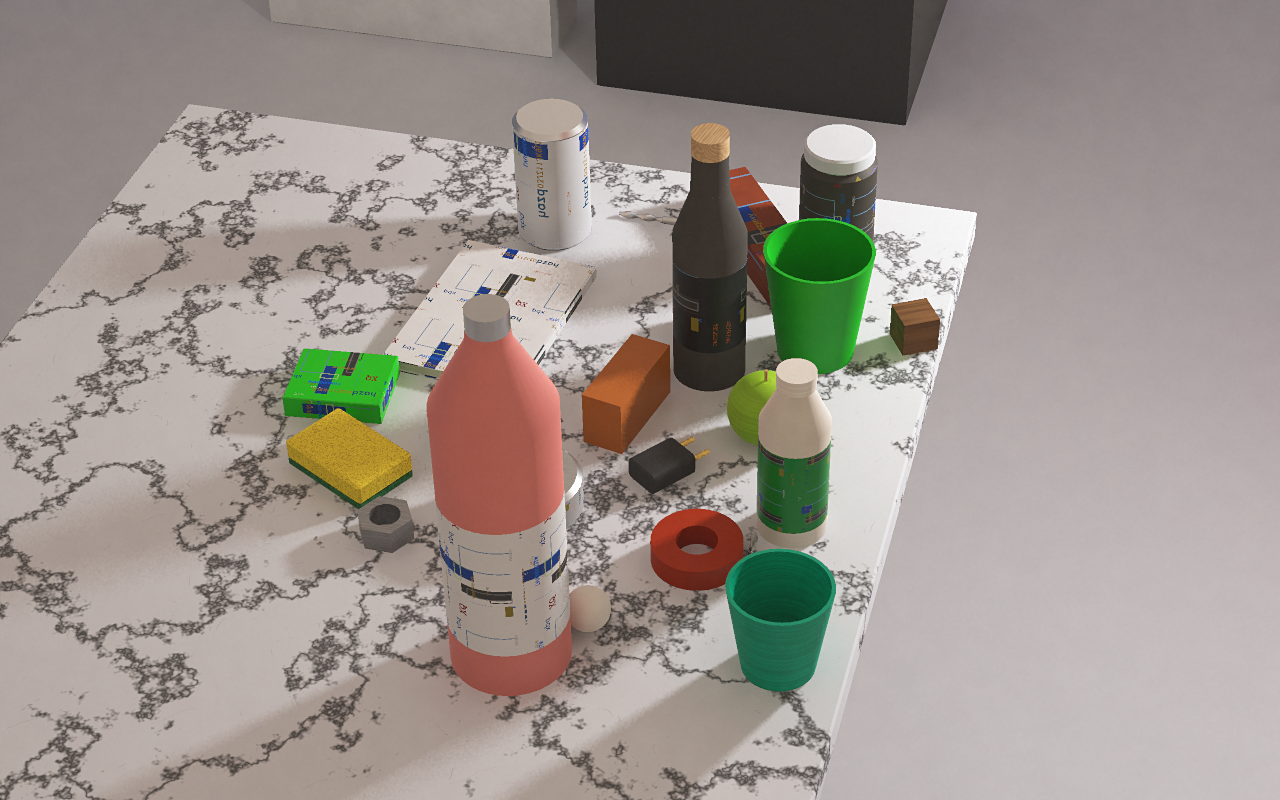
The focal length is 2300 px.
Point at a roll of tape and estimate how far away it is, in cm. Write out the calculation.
Location: (695, 565)
Edges: (650, 550), (742, 550)
Apparent span = 742 − 650 = 92 px
Real span ≈ 6.9 cm
Distance from the camera = focal length × real span ÷ apparent span = 2300 × 6.9 ÷ 92 = 172.5 cm
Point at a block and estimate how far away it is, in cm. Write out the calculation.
Location: (626, 393)
Edges: (587, 442), (664, 344)
Apparent span = √((664 − 587)² + (442 − 344)²) = 125 px
Real span ≈ 10.2 cm
Distance from the camera = focal length × real span ÷ apparent span = 2300 × 10.2 ÷ 125 = 187.7 cm
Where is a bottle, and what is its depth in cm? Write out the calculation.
Location: (709, 271)
Edges: (672, 257), (746, 257)
Apparent span = 746 − 672 = 74 px
Real span ≈ 5.9 cm
Distance from the camera = focal length × real span ÷ apparent span = 2300 × 5.9 ÷ 74 = 183.4 cm
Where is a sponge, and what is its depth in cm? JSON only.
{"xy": [349, 458], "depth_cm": 179.7}
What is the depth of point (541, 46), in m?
4.021
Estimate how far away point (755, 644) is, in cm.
159.8
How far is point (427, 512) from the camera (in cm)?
178.3
